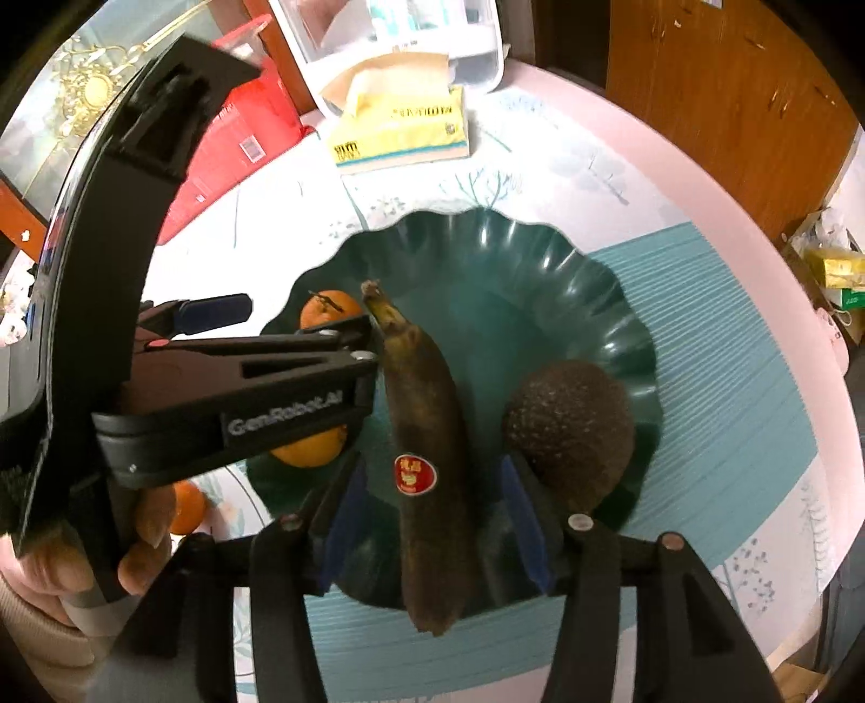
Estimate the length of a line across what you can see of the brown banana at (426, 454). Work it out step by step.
Actual size ≈ 3.5 cm
Endpoints: (394, 459), (470, 449)
Size in pixels = sqrt((470 - 394)^2 + (459 - 449)^2) = 77 px
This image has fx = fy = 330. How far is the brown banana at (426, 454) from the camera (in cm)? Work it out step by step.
Depth = focal length * actual size / size in pixels = 330 * 3.5 / 77 = 15.0 cm
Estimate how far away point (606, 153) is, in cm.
24.9
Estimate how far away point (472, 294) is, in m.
0.202
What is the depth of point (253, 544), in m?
0.062
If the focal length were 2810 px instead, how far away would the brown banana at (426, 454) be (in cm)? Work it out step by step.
Depth = focal length * actual size / size in pixels = 2810 * 3.5 / 77 = 127.7 cm
